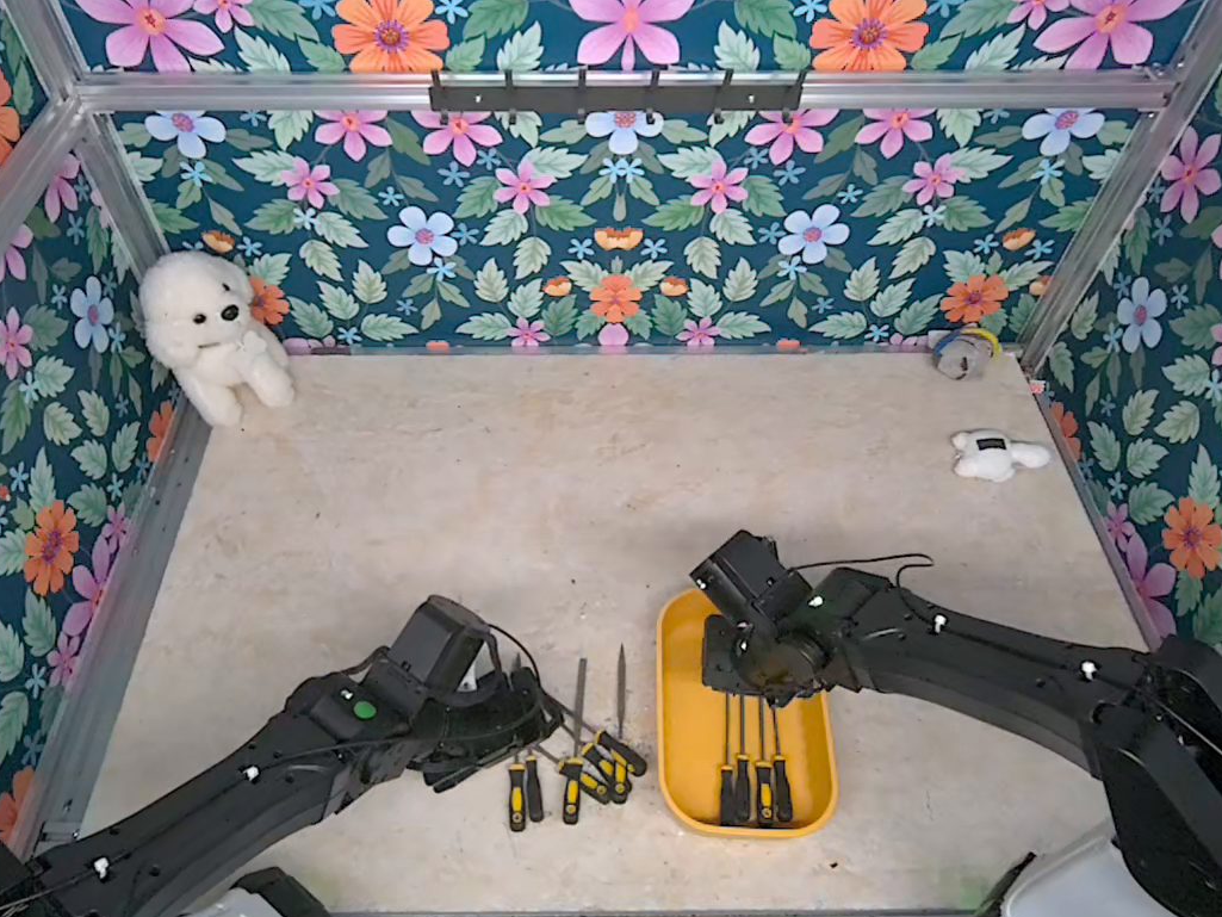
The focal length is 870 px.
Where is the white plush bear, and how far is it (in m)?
(219, 355), 1.088 m
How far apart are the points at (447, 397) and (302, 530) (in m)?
0.263
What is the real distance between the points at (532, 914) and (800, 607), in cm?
39.7
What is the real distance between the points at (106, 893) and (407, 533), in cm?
61.4
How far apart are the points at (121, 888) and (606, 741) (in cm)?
49.3
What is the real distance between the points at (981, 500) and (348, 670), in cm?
80.6
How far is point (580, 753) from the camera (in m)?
0.868
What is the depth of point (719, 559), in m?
0.709
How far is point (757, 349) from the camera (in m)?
1.264
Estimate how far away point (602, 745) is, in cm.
86.2
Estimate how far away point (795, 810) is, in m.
0.836
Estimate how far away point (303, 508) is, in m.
1.070
